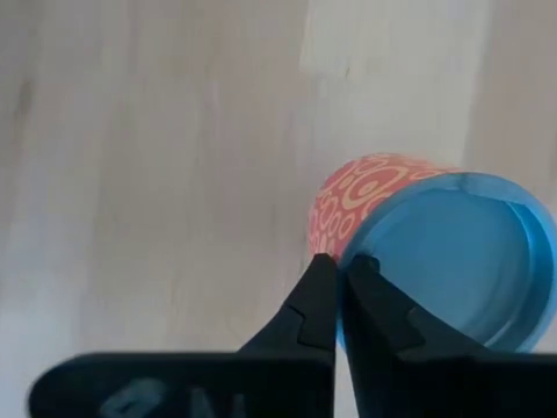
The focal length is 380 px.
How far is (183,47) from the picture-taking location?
200 mm

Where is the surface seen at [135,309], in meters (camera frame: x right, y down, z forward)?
(-0.077, 0.054, 0.207)

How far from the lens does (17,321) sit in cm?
21.4

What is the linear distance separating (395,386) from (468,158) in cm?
16.0

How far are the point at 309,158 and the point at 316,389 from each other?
0.548ft

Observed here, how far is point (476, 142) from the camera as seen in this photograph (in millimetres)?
187

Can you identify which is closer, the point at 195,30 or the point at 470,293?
the point at 470,293

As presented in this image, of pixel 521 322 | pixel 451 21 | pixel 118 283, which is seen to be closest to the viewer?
pixel 521 322

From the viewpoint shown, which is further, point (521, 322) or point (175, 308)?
point (175, 308)

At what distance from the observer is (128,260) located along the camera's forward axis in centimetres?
20.7

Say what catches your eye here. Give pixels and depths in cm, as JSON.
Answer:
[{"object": "red-orange patterned label", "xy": [364, 195], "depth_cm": 10.7}]

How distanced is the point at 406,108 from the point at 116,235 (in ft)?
0.548

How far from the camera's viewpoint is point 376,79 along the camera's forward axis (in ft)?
0.626

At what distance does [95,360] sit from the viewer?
0.035 m

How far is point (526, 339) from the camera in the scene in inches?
4.18

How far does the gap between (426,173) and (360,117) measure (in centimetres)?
10.2

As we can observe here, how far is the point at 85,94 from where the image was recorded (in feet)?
0.674

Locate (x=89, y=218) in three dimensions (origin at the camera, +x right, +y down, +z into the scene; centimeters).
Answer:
(-10.2, 0.5, 20.8)
